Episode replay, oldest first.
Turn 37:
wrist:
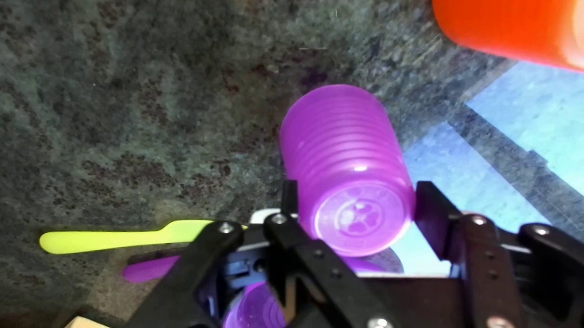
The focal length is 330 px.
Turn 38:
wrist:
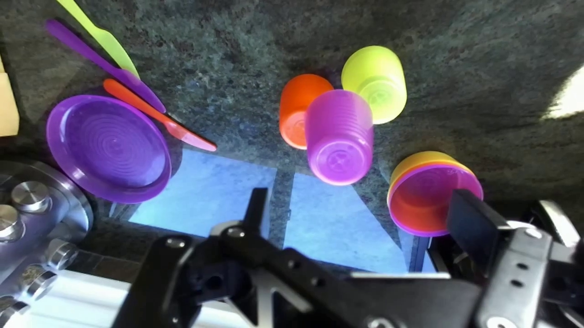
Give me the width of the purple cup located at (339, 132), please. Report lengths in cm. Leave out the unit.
6.3
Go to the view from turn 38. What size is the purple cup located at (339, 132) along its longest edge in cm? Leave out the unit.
9.3
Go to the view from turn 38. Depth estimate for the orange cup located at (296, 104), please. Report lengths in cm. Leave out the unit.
37.3
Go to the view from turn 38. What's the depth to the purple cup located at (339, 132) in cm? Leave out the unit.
28.7
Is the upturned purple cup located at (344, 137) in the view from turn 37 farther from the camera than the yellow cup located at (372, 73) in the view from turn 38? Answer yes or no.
no
